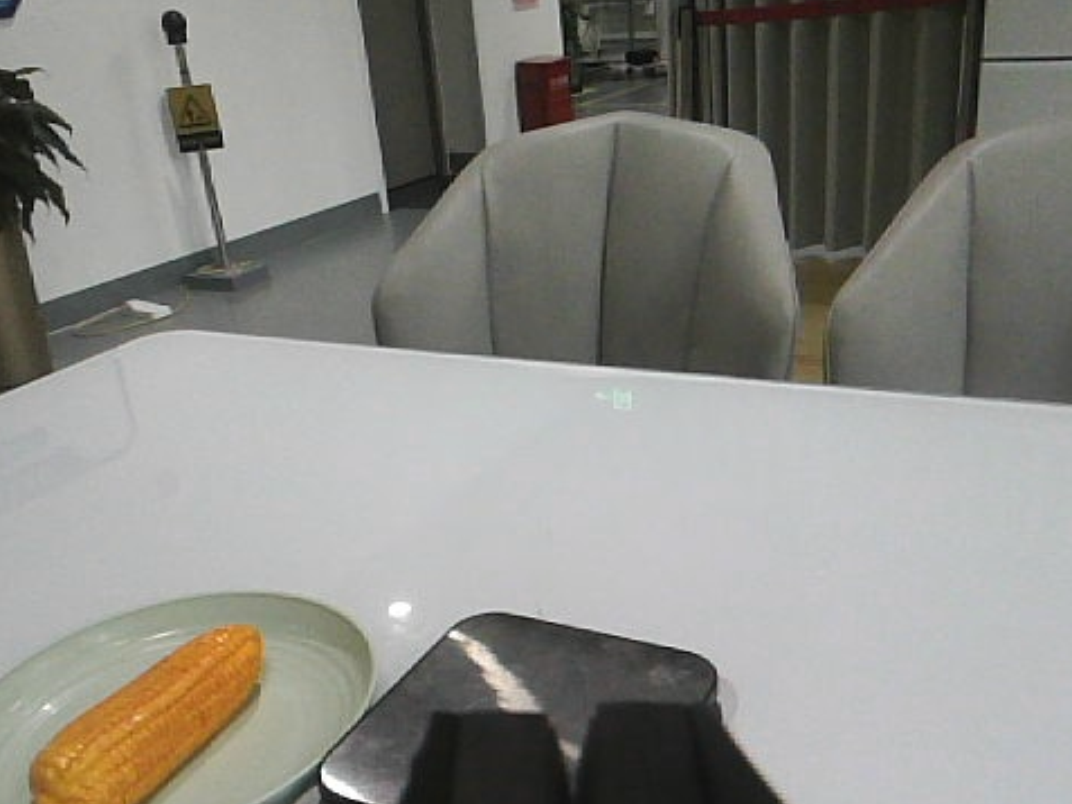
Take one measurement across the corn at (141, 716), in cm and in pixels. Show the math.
Real span: about 4.3 cm
Endpoints: (119, 690), (181, 764)
Span in the image = sqrt((181 - 119)^2 + (764 - 690)^2) = 97 px
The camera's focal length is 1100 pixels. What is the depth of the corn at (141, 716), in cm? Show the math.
Depth = focal length * real span / span in the image = 1100 * 4.3 / 97 = 48.8 cm
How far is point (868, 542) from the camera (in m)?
0.67
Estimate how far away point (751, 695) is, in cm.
54.4
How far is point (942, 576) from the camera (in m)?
0.63
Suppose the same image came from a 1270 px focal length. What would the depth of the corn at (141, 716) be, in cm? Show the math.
Depth = focal length * real span / span in the image = 1270 * 4.3 / 97 = 56.3 cm
